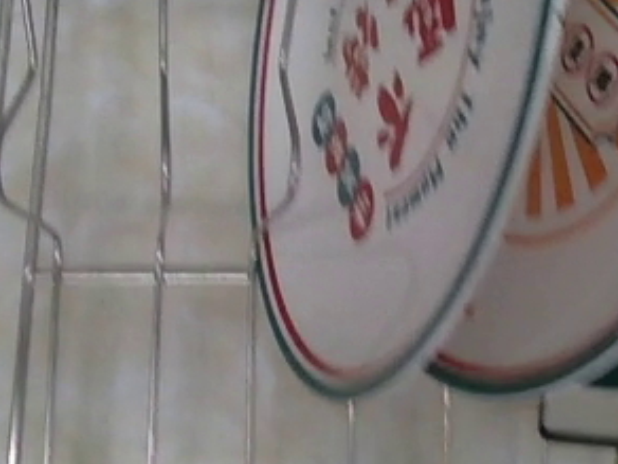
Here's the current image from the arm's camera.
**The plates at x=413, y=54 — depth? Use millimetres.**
193 millimetres

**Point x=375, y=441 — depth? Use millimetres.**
279 millimetres

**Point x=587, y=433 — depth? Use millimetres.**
226 millimetres

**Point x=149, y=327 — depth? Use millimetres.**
291 millimetres

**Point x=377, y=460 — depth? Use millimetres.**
278 millimetres

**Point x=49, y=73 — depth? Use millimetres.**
307 millimetres

